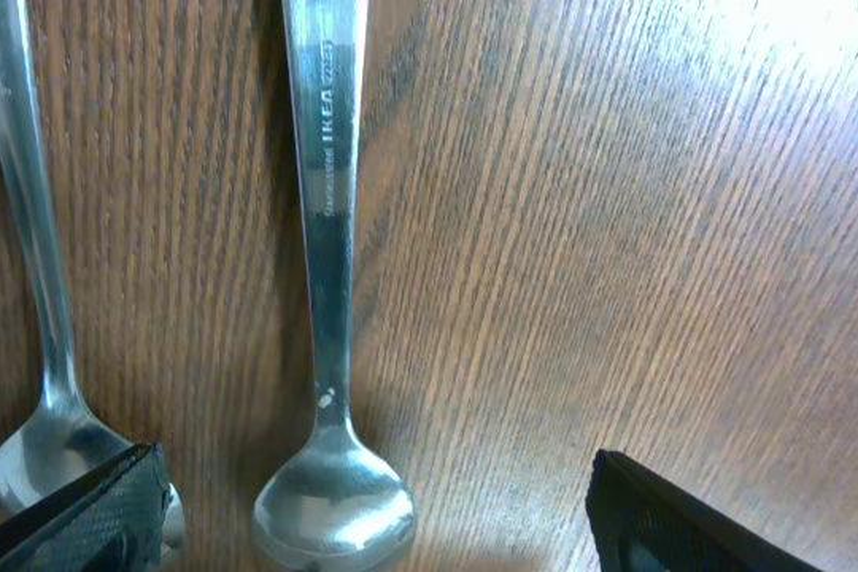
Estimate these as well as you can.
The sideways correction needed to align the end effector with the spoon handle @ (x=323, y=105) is 1 centimetre to the left.
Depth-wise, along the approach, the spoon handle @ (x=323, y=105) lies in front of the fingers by 3 centimetres.
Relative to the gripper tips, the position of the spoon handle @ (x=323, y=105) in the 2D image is higher.
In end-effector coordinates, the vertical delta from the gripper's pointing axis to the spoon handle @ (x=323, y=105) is 6 centimetres up.
